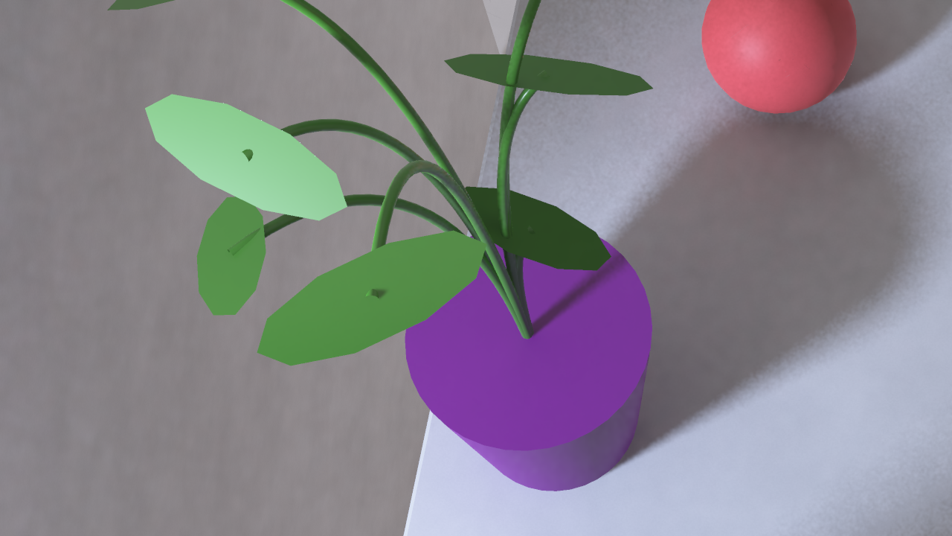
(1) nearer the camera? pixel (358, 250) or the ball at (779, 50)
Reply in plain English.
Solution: Of pixel (358, 250) and the ball at (779, 50), nearest the camera position is the ball at (779, 50).
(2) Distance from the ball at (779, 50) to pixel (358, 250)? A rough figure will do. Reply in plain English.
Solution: As the crow flies, pixel (358, 250) to the ball at (779, 50) is 2 feet.
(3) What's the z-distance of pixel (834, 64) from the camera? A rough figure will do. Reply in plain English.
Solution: The depth of pixel (834, 64) is 4 feet.
